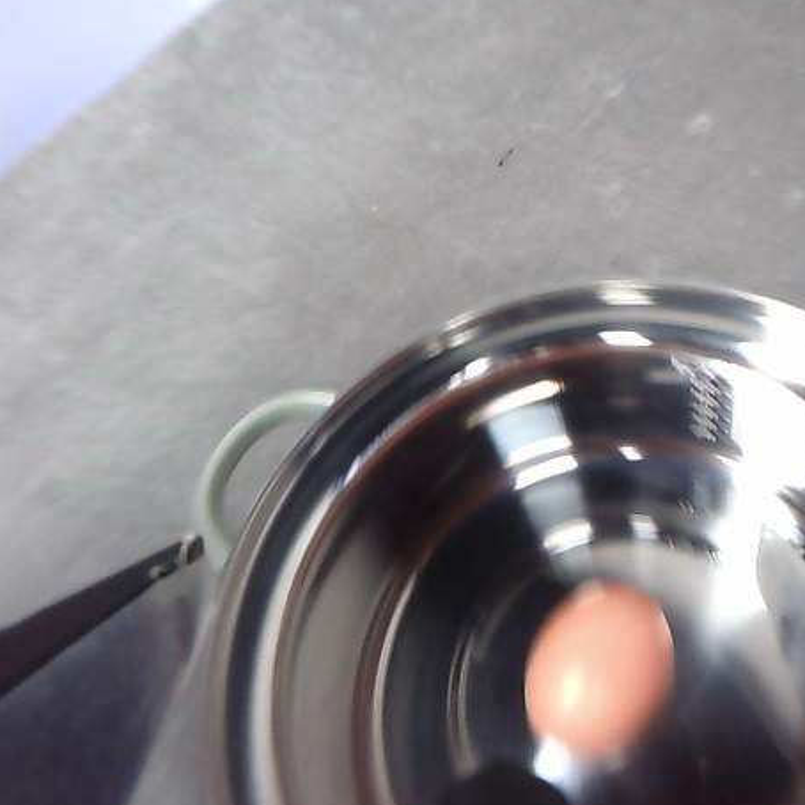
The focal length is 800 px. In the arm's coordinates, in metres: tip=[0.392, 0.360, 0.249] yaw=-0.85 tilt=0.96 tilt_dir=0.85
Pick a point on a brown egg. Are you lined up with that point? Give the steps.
Brown egg: at (600, 669)
Going straight down, the gripper lands at: (565, 737)
Error right in the image ≈ 0.012 m
Error up in the image ≈ 0.019 m
Image right, in the arm's axes = (cos(yaw), sin(yaw)) = (cos(-0.85), sin(-0.85)) = (0.660, -0.751)
Image up, in the arm's axes = (-sin(yaw), cos(yaw)) = (0.751, 0.660)
Move = error right × image right + error up × image up = 0.012 × (0.660, -0.751) + 0.019 × (0.751, 0.660) = (0.022, 0.004) m
Goal = tip + move = (0.392, 0.360) + (0.022, 0.004) = (0.414, 0.364) m
Length of the move = √(0.022² + 0.004²) = 0.022 m
Lined up (within 0.02 m)? 0.022 ≥ 0.02, so no
